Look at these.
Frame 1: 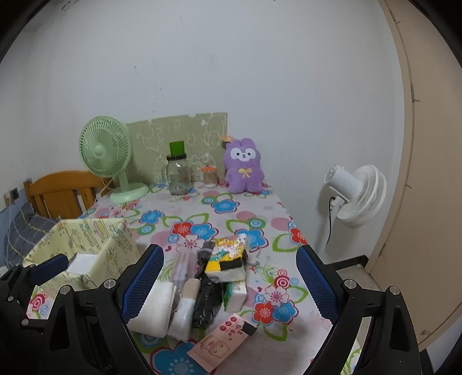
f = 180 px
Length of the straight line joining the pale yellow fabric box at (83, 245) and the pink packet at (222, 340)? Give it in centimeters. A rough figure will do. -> 34
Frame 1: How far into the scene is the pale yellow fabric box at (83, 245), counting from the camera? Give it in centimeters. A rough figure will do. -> 28
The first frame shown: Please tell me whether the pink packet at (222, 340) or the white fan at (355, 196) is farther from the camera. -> white fan
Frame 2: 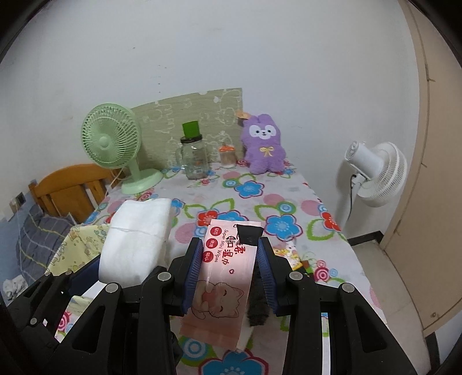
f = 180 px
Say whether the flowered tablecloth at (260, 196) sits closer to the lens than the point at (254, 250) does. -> no
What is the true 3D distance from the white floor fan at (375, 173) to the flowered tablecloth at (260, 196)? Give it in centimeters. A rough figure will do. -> 50
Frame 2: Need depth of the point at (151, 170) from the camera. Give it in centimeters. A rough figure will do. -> 66
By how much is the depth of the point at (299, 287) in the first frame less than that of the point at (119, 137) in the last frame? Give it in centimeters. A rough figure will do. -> 17
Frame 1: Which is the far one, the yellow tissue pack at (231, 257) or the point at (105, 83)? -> point at (105, 83)
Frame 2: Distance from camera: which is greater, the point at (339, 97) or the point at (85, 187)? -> point at (85, 187)
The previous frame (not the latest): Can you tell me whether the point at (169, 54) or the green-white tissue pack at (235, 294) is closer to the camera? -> green-white tissue pack at (235, 294)
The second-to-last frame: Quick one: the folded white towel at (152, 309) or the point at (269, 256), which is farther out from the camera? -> point at (269, 256)
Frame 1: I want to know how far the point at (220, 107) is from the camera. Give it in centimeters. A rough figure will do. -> 63
